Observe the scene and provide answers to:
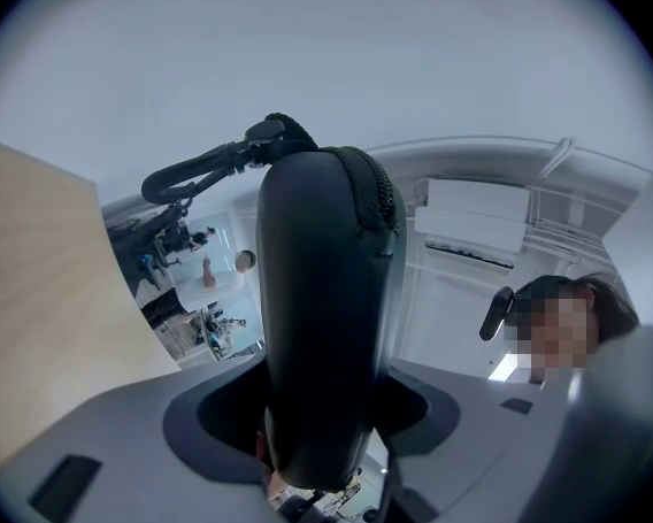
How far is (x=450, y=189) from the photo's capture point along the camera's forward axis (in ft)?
4.313

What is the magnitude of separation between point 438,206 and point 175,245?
11.302 feet

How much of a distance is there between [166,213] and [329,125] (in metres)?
1.285

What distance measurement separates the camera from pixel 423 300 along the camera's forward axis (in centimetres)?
241.0

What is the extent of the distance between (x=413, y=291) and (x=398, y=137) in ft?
7.361

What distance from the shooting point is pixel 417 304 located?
2494 millimetres

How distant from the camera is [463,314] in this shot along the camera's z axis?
199.7cm

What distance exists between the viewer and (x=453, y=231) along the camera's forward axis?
4.638ft

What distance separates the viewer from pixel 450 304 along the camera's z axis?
211.9 cm

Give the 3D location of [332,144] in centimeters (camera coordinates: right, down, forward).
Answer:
(4.3, -65.7, 87.8)

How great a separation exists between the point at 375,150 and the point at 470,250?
49.30 inches

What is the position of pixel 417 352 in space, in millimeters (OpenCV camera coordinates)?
(1645, 1585, 2688)

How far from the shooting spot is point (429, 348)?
98.44 inches

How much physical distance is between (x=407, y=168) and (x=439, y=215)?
71.2 cm

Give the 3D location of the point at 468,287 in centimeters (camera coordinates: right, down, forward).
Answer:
(182.0, 31.4, 189.3)

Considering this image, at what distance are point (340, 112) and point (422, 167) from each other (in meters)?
1.589

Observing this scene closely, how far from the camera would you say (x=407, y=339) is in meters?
2.789

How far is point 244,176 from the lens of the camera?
4.622 ft
